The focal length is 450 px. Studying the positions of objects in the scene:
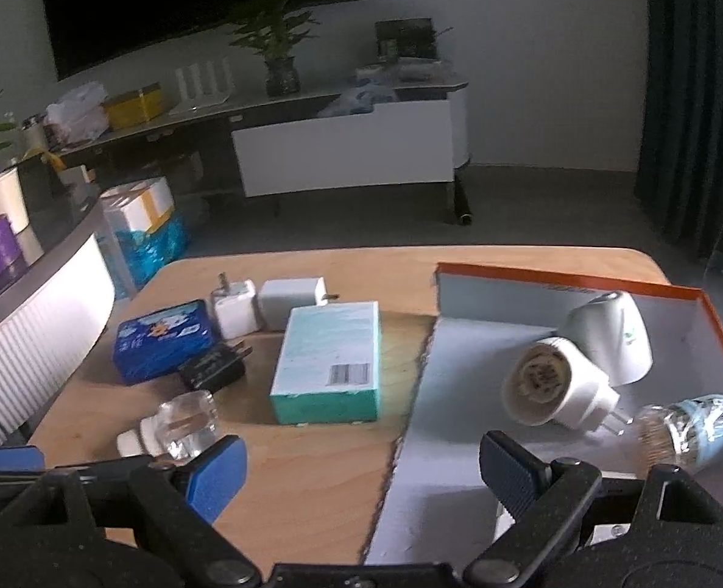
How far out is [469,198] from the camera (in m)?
1.455

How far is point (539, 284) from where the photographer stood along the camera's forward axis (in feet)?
1.070

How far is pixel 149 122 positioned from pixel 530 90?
1282 mm

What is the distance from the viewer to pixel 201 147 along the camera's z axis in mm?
1487

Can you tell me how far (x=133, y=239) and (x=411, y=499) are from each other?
1167 millimetres

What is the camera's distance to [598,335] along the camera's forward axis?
0.258m

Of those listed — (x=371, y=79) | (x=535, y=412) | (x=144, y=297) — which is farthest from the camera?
(x=371, y=79)

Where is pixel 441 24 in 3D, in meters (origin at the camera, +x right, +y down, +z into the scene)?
(0.256, -0.876, 1.274)

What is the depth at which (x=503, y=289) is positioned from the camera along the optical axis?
0.337 m

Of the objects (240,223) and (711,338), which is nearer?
(711,338)

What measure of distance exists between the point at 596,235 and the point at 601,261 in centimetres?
90.0

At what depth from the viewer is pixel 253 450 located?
276mm

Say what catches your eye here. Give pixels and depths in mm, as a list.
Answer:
- orange-rimmed grey box (482, 343): 331 mm
- small blue-tinted bottle (695, 429): 186 mm

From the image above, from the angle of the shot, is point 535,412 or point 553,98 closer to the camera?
point 535,412

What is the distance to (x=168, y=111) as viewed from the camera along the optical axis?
1449 mm

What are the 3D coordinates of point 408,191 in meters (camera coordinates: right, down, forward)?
(0.161, -0.357, 1.547)

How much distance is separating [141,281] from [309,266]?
94.4cm

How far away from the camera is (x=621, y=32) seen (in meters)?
1.145
